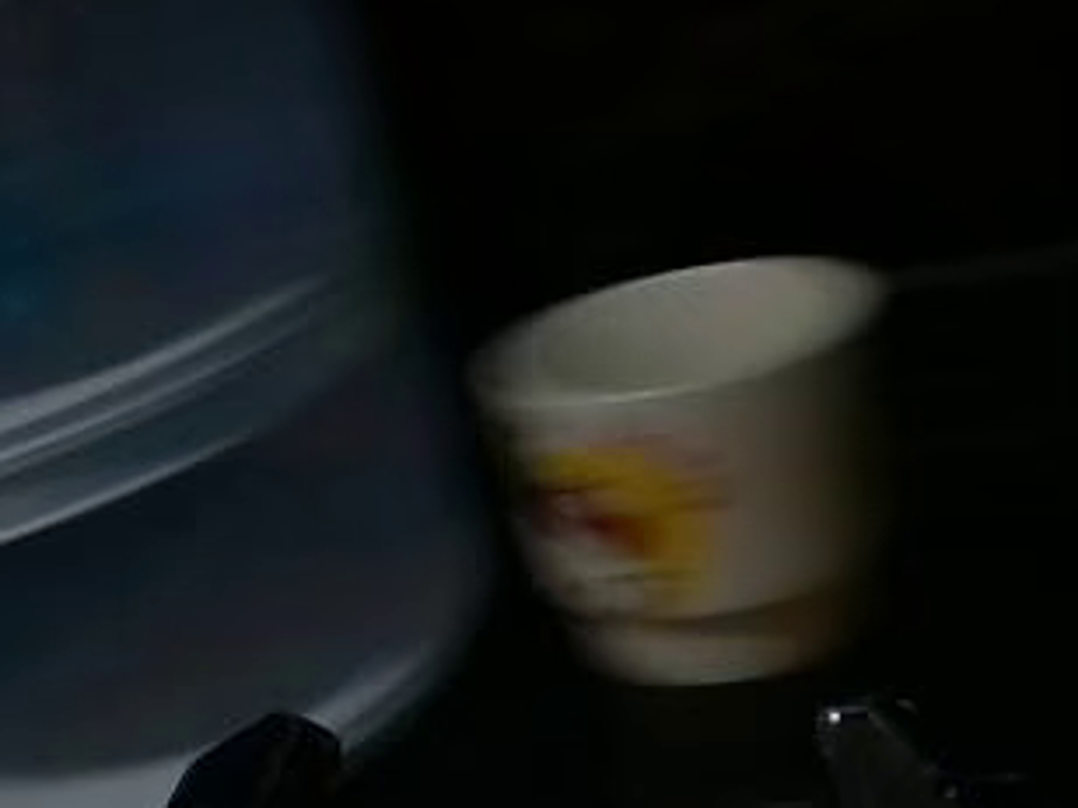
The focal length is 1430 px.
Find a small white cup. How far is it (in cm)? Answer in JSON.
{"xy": [705, 470], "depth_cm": 33.4}
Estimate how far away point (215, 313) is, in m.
0.336
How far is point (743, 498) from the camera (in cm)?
33.6
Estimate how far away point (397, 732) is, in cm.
38.6
